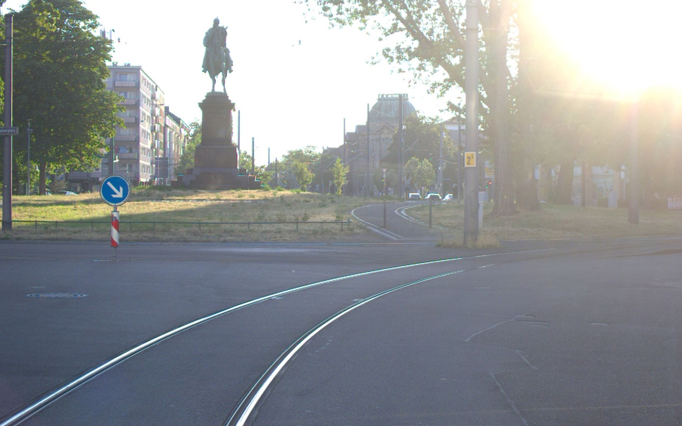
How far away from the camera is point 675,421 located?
29.5ft

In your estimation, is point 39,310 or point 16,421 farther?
point 39,310

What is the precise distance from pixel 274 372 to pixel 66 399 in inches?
83.2

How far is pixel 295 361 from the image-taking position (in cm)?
1173

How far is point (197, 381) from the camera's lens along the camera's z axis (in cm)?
1031

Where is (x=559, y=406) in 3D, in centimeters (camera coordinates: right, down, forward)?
(159, 140, 938)

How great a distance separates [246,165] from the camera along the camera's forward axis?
78070 millimetres

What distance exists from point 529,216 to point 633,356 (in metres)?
34.5

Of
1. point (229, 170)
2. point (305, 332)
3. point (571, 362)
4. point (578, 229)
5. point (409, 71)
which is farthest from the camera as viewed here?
point (229, 170)

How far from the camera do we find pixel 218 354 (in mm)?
12023

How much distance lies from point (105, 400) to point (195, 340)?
12.5ft

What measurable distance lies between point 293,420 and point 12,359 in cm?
367

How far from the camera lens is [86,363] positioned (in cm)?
1128

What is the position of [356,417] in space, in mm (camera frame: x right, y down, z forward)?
(108, 1387, 8765)

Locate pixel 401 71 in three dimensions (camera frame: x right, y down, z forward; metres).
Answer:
(2.64, -6.15, 56.19)

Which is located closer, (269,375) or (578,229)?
(269,375)

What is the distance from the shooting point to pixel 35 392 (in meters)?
9.63

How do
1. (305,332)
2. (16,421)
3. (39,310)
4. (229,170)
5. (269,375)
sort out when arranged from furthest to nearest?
(229,170)
(39,310)
(305,332)
(269,375)
(16,421)

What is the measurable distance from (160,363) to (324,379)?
169 centimetres

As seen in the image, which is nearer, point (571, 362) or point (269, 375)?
point (269, 375)

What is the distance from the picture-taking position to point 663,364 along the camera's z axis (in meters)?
11.9

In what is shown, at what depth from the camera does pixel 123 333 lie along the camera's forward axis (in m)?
13.6

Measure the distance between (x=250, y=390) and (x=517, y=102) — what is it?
38150 mm
